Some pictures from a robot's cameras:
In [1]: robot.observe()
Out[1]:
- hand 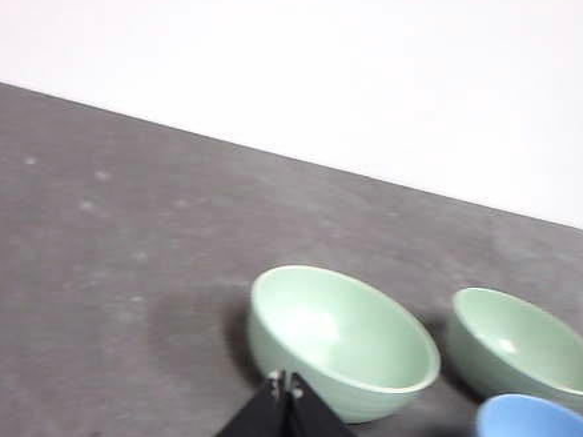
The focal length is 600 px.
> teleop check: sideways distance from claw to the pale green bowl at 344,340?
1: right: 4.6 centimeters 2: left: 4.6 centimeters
1
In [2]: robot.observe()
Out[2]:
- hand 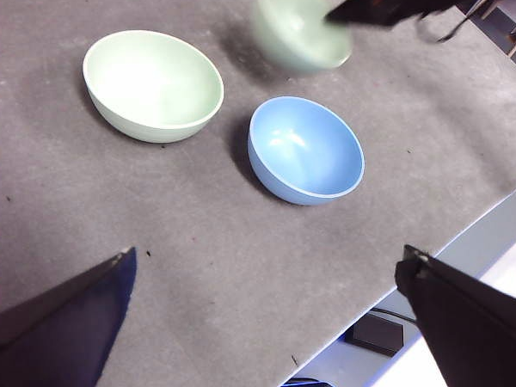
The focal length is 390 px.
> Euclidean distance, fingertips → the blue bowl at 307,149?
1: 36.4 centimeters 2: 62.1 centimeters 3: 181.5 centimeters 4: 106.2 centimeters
1
